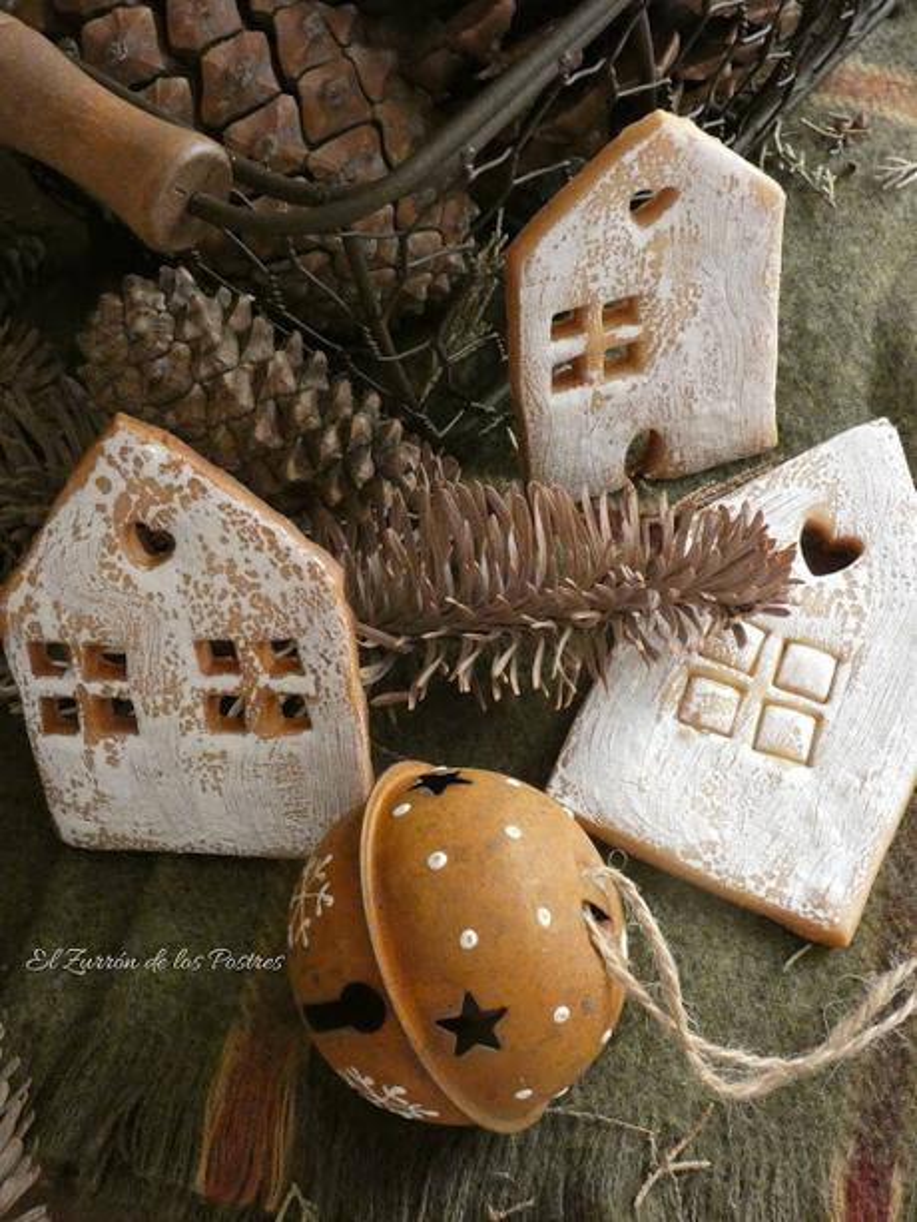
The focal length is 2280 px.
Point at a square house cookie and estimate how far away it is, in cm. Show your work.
Pixel: (646, 309)
Opposite edges: (603, 489), (690, 122)
Size in pixels = √((690 − 603)² + (489 − 122)²) = 377 px
True size ≈ 7.8 cm
Depth = focal length × true size ÷ size in pixels = 2280 × 7.8 ÷ 377 = 47.2 cm
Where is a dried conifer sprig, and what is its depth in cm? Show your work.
Pixel: (543, 585)
Opposite edges: (351, 597), (790, 565)
Size in pixels = √((790 − 351)² + (597 − 565)²) = 440 px
True size ≈ 8.6 cm
Depth = focal length × true size ÷ size in pixels = 2280 × 8.6 ÷ 440 = 44.6 cm
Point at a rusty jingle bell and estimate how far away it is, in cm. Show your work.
Pixel: (453, 947)
Opposite edges: (421, 764), (485, 1127)
Size in pixels = √((485 − 421)² + (1127 − 764)²) = 369 px
True size ≈ 6.5 cm
Depth = focal length × true size ÷ size in pixels = 2280 × 6.5 ÷ 369 = 40.2 cm
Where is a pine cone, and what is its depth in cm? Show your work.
Pixel: (244, 395)
Opposite edges: (96, 311), (411, 487)
Size in pixels = √((411 − 96)² + (487 − 311)²) = 361 px
True size ≈ 6.9 cm
Depth = focal length × true size ÷ size in pixels = 2280 × 6.9 ÷ 361 = 43.6 cm
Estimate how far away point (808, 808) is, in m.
0.456
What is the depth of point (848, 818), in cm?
45.5
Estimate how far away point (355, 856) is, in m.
0.408
